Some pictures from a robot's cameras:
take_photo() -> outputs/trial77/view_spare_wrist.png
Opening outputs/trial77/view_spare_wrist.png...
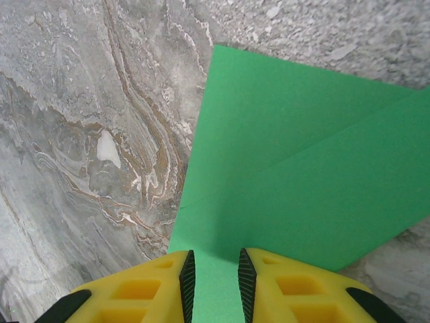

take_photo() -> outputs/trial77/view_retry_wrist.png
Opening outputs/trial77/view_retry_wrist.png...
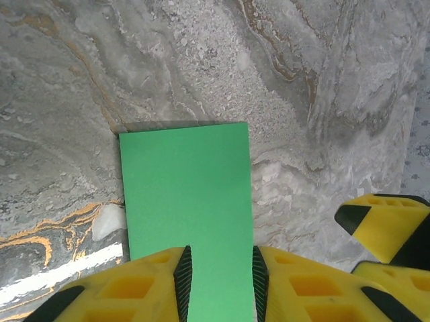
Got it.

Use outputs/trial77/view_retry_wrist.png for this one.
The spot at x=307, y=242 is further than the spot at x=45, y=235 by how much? The front-to-back separation from the spot at x=45, y=235 back to the spot at x=307, y=242 is 18 centimetres.
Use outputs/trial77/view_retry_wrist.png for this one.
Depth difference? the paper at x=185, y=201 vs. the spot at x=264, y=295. With the spot at x=264, y=295 set to zero depth, the paper at x=185, y=201 sits at 9 centimetres.
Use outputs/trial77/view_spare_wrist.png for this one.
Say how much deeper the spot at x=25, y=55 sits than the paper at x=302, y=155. The depth gap between the paper at x=302, y=155 and the farther spot at x=25, y=55 is 10 centimetres.
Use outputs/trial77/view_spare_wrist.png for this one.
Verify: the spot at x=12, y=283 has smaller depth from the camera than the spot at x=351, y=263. no
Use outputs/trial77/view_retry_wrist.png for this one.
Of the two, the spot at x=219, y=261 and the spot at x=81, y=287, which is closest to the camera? For the spot at x=219, y=261 versus the spot at x=81, y=287, closer to the camera is the spot at x=81, y=287.
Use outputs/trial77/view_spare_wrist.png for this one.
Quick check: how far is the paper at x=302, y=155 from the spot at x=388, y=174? The 3D distance between the paper at x=302, y=155 and the spot at x=388, y=174 comes to 2 centimetres.
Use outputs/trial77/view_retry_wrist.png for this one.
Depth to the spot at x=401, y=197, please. The spot at x=401, y=197 appears at a camera distance of 21 centimetres.
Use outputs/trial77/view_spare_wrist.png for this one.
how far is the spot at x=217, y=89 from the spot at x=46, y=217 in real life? From the spot at x=46, y=217 to the spot at x=217, y=89 it is 19 centimetres.
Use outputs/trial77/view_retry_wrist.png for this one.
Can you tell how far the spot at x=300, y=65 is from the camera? The spot at x=300, y=65 is at a depth of 22 centimetres.
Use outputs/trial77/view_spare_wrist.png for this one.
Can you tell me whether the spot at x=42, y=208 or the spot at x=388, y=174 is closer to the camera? Between the spot at x=42, y=208 and the spot at x=388, y=174, the one more in the foreground is the spot at x=388, y=174.
